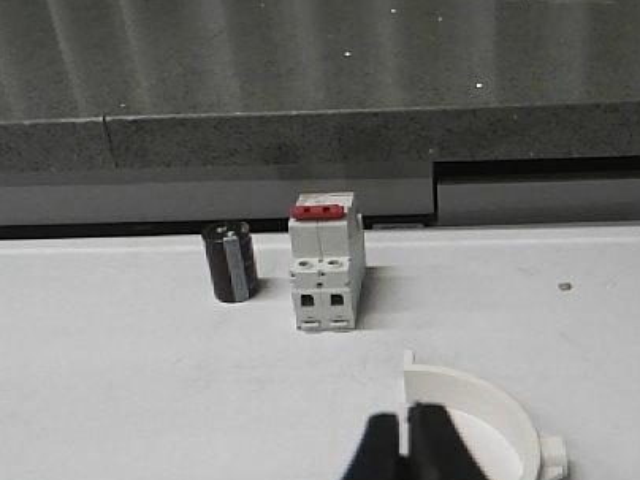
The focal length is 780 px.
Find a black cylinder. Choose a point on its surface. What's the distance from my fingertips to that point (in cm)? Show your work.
Where the fingertips would meet: at (418, 471), depth: about 11.7 cm
Black cylinder: at (225, 240), depth: about 48.7 cm
Forward = object depth - fingertip depth = 48.7 - 11.7 = 37.0 cm
Right of the fingertips: about -11.1 cm
Down from the fingertips: about -4.3 cm
Distance = sqrt(forward^2 + right^2 + down^2) = sqrt(37.0^2 + (-11.1)^2 + (-4.3)^2) = 38.9 cm
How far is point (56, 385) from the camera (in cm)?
44.0
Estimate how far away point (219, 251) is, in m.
0.489
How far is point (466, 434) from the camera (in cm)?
38.4
